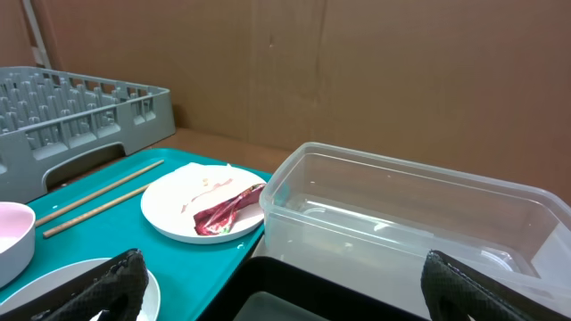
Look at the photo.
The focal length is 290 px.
### What lateral correction lines the TCP up with the teal tray seen at (191, 267)? Answer in a sentence.
The arm's lateral step to align the jaws with the teal tray seen at (191, 267) is 10 cm to the left.

### For this image, determine the depth of the pink bowl seen at (16, 214). Answer in a sentence.
The distance between the camera and the pink bowl seen at (16, 214) comes out to 31 cm.

### In this picture, the pink bowl seen at (16, 214) is left of the gripper or right? Answer in a sentence.
Compared with the jaws, the pink bowl seen at (16, 214) is off to the left.

### How deep is the teal tray seen at (191, 267) relative to the fingertips, in the gripper's pointing direction? Answer in a sentence.
Looking down the gripper's axis, the fingertips are behind the teal tray seen at (191, 267) by 17 cm.

